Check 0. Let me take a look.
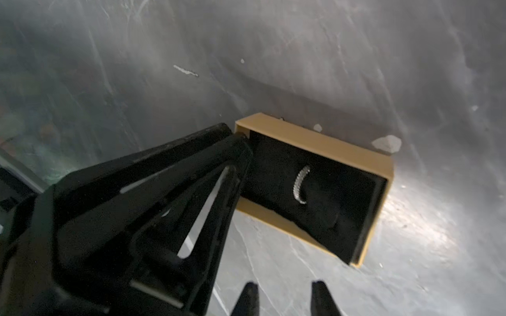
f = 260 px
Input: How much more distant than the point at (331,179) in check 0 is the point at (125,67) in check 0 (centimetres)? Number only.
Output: 6.2
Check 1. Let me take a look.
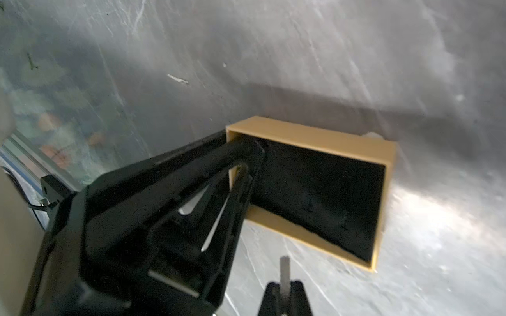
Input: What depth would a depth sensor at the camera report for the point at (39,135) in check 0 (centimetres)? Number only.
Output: 26.6
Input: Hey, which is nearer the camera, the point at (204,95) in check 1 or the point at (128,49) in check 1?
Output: point at (204,95) in check 1
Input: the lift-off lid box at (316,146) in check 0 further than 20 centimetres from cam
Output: No
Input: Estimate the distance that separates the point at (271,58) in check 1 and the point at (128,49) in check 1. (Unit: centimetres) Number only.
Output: 11.8
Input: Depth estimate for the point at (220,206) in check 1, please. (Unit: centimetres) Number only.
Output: 14.8
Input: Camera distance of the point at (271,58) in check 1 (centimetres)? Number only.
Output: 13.3
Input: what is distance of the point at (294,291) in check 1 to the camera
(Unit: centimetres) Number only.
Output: 8.8
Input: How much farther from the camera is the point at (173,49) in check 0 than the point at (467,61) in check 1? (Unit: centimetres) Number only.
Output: 8.0
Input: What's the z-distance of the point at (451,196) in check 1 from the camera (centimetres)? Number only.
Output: 10.5
